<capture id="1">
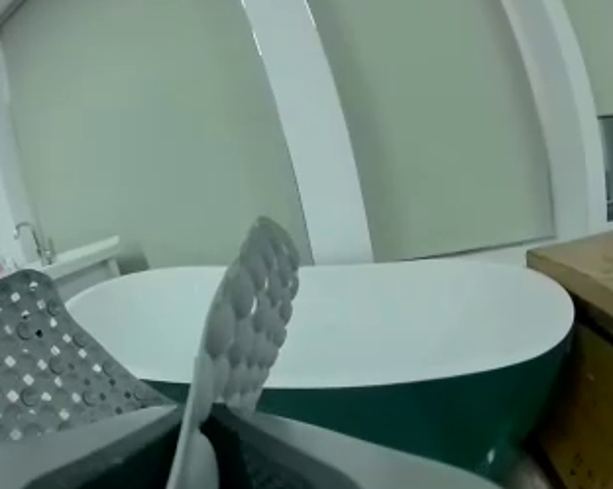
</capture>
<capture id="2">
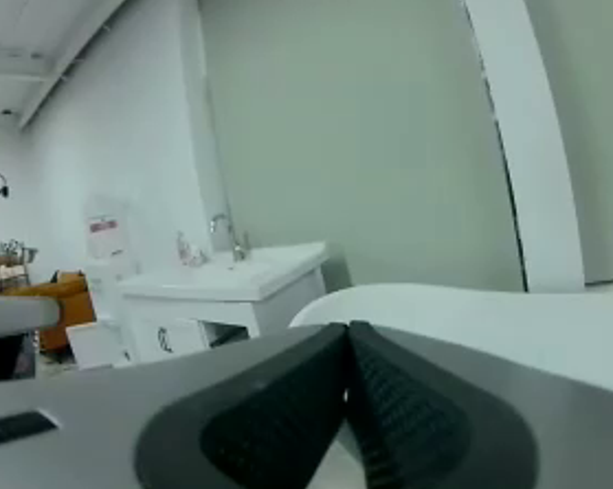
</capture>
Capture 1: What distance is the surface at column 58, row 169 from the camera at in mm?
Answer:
1206
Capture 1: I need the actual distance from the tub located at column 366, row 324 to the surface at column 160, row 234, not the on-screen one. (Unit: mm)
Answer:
955
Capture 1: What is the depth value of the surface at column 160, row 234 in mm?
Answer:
1244
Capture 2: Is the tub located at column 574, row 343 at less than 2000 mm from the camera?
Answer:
Yes.
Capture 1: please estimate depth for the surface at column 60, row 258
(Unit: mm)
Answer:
1143
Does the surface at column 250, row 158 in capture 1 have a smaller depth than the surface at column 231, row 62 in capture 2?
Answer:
Yes.
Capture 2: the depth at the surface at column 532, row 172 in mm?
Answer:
953
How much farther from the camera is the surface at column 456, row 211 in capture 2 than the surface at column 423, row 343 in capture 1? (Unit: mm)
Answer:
412
